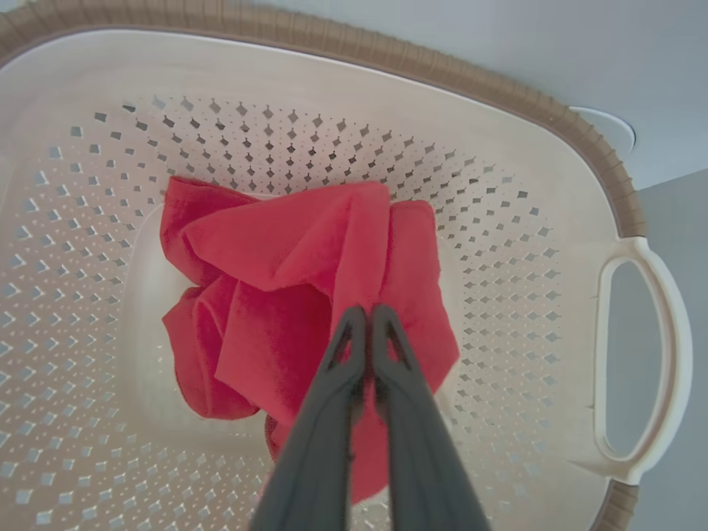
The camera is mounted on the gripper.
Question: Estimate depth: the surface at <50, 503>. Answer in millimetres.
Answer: 174 millimetres from the camera.

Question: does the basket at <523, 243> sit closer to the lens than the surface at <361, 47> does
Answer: No.

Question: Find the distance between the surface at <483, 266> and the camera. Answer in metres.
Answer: About 0.208 metres.

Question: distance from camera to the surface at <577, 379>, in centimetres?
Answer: That's 16.0 centimetres.

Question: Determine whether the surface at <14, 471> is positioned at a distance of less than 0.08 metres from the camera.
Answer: No.

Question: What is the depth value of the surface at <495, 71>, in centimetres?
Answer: About 15.6 centimetres from the camera.

